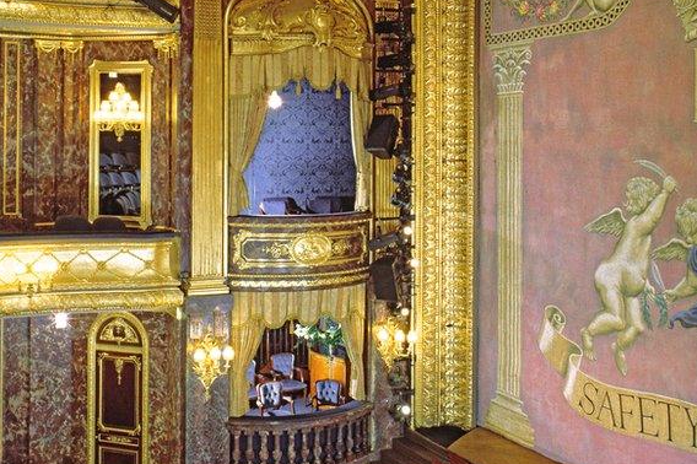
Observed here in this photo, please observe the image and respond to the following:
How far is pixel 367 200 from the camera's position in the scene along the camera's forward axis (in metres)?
11.5

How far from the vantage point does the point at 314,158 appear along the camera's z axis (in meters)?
13.2

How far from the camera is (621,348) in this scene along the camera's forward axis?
9128 mm

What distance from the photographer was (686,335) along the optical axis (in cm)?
852

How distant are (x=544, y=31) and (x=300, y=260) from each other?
159 inches

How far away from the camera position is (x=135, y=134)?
11316mm

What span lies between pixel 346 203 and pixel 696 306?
602cm

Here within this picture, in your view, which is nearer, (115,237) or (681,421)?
(681,421)

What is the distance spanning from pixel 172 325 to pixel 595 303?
519 cm

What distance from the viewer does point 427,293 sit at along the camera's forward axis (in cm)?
1137

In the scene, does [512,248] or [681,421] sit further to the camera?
[512,248]

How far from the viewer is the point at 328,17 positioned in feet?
35.7

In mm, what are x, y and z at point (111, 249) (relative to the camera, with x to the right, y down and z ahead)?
(-2959, 222, 10351)

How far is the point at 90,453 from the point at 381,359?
165 inches

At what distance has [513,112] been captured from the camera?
10.5 meters

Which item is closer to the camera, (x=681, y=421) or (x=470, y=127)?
(x=681, y=421)

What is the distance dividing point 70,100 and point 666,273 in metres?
7.71

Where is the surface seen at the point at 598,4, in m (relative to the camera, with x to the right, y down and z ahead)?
(2.70, -2.47, 9.34)

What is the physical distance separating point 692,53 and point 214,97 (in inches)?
213

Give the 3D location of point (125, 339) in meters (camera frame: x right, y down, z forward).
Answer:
(-3.01, 1.45, 11.26)

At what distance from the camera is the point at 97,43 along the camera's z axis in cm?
1122
